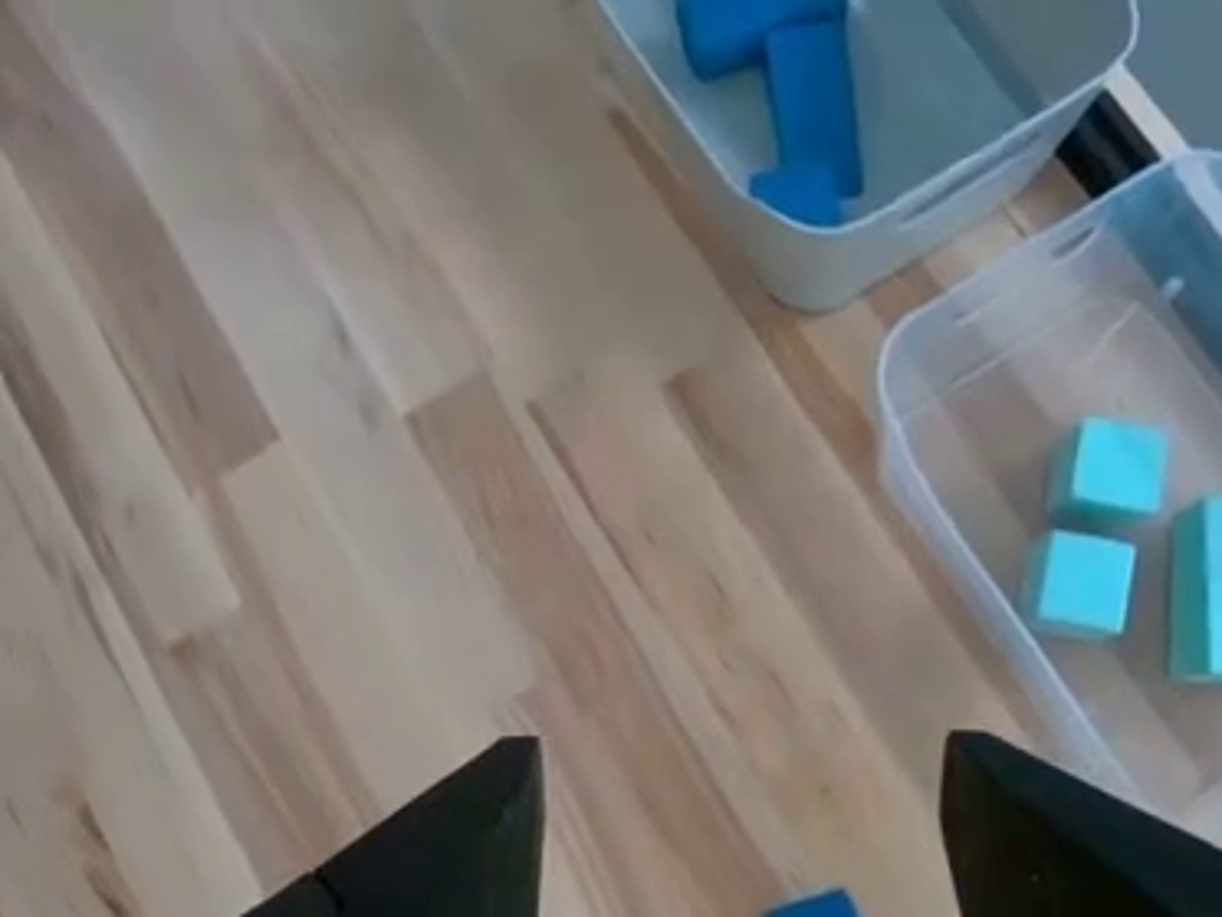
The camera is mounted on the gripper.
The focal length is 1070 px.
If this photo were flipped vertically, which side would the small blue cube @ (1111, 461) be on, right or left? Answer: right
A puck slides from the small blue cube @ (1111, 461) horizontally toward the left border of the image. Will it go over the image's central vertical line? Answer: yes
